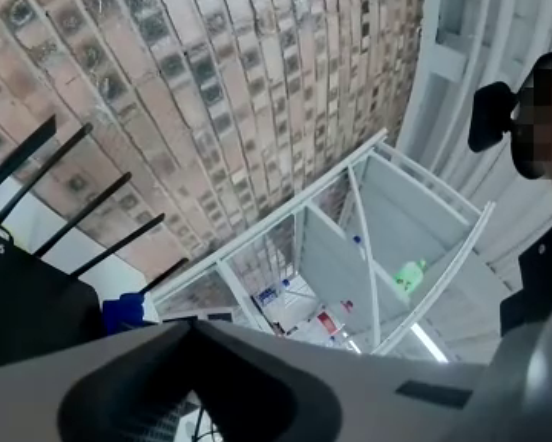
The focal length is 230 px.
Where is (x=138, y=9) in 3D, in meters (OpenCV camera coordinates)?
(-0.200, -0.363, 0.254)

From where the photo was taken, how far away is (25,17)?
13.0 centimetres

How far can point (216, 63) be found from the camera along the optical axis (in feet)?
1.401

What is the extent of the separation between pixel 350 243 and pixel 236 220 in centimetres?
43.4

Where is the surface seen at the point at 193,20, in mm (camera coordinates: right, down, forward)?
(-125, -382, 333)

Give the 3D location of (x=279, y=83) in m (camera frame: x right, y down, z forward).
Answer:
(0.029, -0.367, 0.585)

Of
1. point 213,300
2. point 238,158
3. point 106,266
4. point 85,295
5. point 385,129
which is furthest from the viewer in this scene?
point 213,300

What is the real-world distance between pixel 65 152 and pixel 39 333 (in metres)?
0.216

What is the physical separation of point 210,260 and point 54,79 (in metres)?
0.744

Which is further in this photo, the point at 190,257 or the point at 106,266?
the point at 190,257

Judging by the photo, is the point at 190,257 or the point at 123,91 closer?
the point at 123,91

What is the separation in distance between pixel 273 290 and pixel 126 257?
0.789 metres

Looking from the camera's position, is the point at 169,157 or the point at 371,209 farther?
the point at 371,209

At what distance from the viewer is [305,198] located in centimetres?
99.0

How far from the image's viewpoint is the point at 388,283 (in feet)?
2.746

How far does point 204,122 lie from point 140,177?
8.16 inches

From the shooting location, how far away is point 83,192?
389mm

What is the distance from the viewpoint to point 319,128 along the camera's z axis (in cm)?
84.5

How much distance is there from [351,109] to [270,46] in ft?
1.747

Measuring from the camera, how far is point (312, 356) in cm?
7.6

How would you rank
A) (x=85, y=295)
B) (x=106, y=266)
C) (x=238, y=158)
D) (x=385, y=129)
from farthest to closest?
(x=385, y=129) > (x=238, y=158) > (x=106, y=266) > (x=85, y=295)

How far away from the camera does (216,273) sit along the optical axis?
109.3 cm

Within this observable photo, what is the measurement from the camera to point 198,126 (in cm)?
50.0
